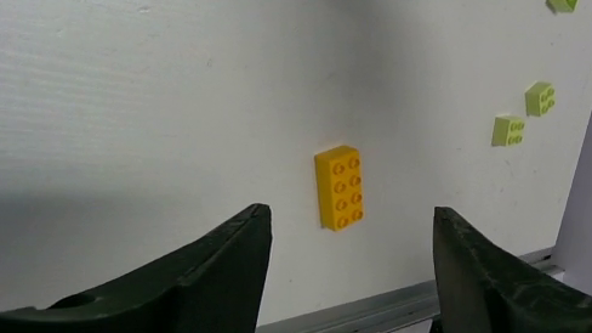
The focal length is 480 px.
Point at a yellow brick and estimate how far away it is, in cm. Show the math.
Location: (339, 187)
Edges: (337, 147), (341, 229)
Size in the image = sqrt((341 - 337)^2 + (229 - 147)^2) = 82 px
Actual size: about 6.7 cm
Depth = focal length * actual size / size in the image = 480 * 6.7 / 82 = 39.2 cm
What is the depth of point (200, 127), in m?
0.307
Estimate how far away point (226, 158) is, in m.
0.326
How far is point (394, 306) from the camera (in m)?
0.518
